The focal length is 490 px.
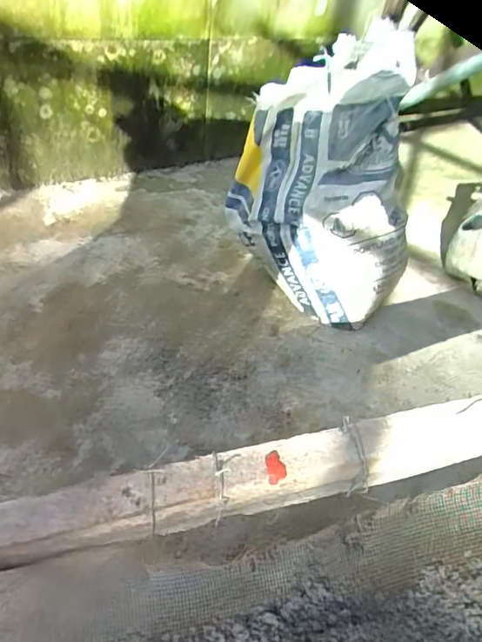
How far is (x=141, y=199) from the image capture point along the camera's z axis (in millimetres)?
1391

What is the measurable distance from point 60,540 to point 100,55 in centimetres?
121.1

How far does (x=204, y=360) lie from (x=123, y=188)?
2.543 ft

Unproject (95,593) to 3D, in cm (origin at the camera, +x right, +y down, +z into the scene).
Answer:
(-16.4, 30.8, 54.8)

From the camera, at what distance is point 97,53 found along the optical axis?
1225 millimetres

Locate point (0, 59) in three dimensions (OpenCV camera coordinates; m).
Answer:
(-0.554, -0.602, 1.118)

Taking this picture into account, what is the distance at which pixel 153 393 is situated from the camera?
806 mm

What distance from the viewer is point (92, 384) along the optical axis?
813 millimetres

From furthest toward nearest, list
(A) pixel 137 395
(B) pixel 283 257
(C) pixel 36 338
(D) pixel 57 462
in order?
(B) pixel 283 257 → (C) pixel 36 338 → (A) pixel 137 395 → (D) pixel 57 462

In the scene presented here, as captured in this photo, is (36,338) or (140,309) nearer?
(36,338)

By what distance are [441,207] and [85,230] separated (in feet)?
4.072

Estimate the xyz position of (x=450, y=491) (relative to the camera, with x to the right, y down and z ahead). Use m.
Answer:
(0.229, 0.186, 0.531)

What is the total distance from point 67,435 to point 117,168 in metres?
0.993

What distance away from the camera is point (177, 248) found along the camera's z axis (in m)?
1.204

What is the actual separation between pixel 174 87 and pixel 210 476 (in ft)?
4.411

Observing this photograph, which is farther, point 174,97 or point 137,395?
point 174,97

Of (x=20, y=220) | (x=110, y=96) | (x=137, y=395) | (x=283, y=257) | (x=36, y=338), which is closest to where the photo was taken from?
(x=137, y=395)

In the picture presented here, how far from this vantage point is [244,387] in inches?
33.25

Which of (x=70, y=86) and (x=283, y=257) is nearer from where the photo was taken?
(x=283, y=257)

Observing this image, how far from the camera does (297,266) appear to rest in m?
0.965

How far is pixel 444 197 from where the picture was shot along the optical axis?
1.759 metres

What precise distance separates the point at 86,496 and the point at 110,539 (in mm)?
51

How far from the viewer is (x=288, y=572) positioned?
0.498 meters
